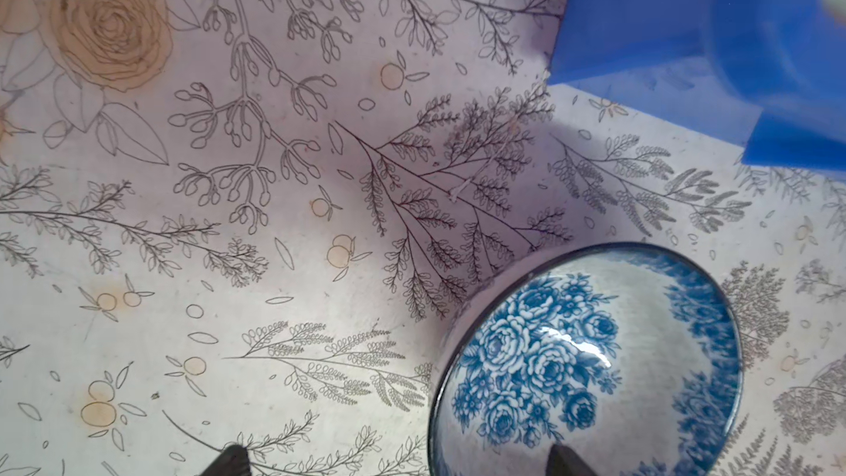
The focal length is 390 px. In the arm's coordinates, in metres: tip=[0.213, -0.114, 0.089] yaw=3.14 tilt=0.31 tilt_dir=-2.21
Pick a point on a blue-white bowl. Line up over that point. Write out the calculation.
Blue-white bowl: pixel (585, 397)
Going straight down, the gripper lands at: (361, 324)
Gap right in the image ≈ 0.099 m
Gap up in the image ≈ -0.034 m
Image right, in the arm's axes = (cos(yaw), sin(yaw)) = (cos(3.14), sin(3.14)) = (-1.000, 0.002)
Image up, in the arm's axes = (-sin(yaw), cos(yaw)) = (-0.002, -1.000)
Move = gap right × image right + gap up × image up = 0.099 × (-1.000, 0.002) + (-0.034) × (-0.002, -1.000) = (-0.099, 0.034) m
Target = tip + move = (0.213, -0.114) + (-0.099, 0.034) = (0.114, -0.080) m
Distance to move = √((-0.099)² + 0.034²) = 0.105 m
Lined up already (within 0.02 m)? 0.105 ≥ 0.02, so no
